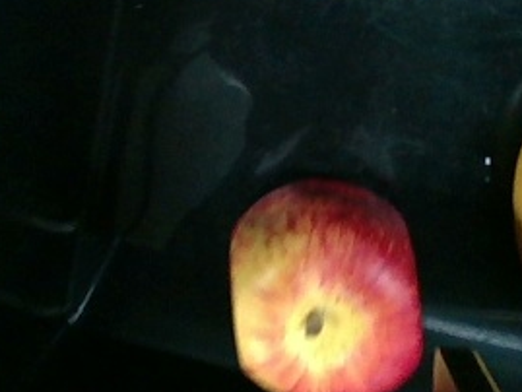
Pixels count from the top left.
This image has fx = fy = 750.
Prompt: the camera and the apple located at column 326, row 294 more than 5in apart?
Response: yes

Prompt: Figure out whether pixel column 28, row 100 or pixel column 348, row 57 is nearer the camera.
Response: pixel column 28, row 100

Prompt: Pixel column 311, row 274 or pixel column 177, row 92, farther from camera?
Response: pixel column 177, row 92

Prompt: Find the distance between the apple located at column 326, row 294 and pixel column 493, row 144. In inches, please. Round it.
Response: 4in

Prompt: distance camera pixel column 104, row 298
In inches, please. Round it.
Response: 13in

